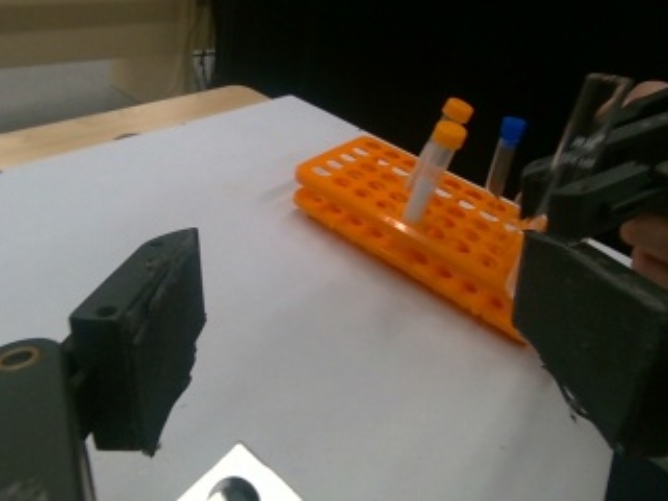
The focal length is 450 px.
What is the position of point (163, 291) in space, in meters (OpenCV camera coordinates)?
(-0.030, 0.007, 0.077)

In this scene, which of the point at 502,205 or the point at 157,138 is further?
the point at 157,138

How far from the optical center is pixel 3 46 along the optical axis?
1.312 m

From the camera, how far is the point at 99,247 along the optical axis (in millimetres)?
334

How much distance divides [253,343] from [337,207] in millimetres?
158

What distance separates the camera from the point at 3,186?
1.193 ft

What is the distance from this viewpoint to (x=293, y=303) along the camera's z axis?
333mm

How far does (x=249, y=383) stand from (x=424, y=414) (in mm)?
110

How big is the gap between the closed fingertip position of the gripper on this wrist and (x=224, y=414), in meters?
0.181

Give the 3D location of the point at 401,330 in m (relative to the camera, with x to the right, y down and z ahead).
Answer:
(0.049, 0.059, 0.336)

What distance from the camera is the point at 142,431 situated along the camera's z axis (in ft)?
0.236

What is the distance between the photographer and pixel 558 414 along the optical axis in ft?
1.007

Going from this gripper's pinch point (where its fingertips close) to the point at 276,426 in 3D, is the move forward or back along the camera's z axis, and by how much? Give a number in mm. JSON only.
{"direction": "forward", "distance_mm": 143}

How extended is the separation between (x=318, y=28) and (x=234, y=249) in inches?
46.52

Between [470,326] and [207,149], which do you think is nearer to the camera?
[470,326]

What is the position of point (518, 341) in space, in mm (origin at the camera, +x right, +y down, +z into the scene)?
(141, 70, 353)

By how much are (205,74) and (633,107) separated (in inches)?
71.60

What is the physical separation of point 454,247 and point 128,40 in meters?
1.676

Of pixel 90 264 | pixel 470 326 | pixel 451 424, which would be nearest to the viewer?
pixel 451 424

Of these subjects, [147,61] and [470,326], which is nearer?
[470,326]

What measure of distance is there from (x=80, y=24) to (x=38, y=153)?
130.3 cm

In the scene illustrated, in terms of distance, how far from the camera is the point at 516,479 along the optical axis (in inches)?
10.37

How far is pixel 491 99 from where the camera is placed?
3.453 feet

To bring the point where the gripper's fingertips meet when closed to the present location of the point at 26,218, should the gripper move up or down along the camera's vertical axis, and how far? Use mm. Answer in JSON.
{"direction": "up", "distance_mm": 27}

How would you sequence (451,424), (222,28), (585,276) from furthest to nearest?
1. (222,28)
2. (451,424)
3. (585,276)

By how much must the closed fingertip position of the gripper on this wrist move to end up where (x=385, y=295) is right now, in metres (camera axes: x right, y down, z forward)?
(0.035, 0.034, 0.250)

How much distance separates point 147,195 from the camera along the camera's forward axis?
39.9 centimetres
